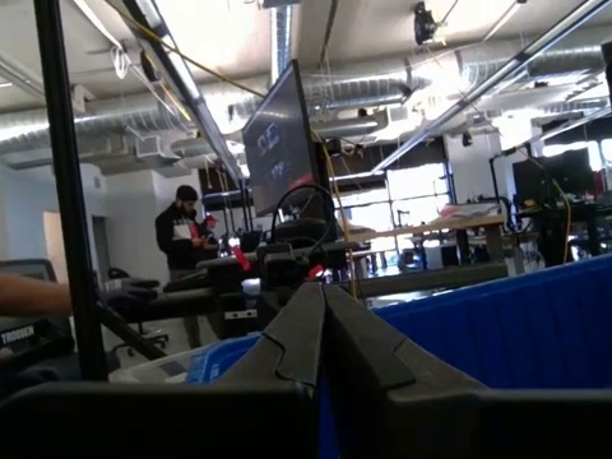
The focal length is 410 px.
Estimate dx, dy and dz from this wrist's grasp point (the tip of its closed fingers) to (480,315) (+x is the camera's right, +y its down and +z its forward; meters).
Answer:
(0.182, 0.073, 0.344)

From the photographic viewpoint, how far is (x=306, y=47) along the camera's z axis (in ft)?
14.642

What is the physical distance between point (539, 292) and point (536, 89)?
6.462m

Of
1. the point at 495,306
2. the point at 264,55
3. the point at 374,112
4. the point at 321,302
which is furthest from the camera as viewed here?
the point at 374,112

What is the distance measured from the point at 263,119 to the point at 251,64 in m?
3.204

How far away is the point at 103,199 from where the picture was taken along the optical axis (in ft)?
18.100

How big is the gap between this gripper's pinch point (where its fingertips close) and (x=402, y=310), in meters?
0.358

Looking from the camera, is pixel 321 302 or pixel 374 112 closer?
pixel 321 302

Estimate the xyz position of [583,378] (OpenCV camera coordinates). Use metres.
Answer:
(0.301, 0.162, 0.466)

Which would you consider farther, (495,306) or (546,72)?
(546,72)

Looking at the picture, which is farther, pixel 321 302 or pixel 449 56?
pixel 449 56

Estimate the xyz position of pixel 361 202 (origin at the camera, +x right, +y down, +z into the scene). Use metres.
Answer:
(0.794, -0.399, 6.109)

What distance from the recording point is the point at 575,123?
6.005 m

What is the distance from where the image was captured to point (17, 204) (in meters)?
5.117

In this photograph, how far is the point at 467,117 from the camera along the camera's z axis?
238.87 inches

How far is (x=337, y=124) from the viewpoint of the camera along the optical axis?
559.1 centimetres

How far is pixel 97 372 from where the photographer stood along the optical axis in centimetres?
68.9

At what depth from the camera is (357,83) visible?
490.9cm

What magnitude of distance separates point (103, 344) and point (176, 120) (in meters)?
4.585

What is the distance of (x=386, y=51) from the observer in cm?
485.0

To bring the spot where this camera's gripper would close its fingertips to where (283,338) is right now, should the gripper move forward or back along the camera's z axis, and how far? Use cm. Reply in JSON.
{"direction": "back", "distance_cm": 3.4}

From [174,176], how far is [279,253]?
5536 millimetres

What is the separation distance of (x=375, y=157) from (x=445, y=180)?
3.504 ft

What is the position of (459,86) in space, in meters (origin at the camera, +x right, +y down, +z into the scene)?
(1.898, -1.784, 5.270)

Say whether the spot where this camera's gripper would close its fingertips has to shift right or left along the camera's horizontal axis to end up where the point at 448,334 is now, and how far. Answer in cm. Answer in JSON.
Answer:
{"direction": "right", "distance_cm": 14.6}

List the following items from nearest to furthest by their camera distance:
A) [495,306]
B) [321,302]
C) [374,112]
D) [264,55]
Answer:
[321,302]
[495,306]
[264,55]
[374,112]

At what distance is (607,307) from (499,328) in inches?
5.16
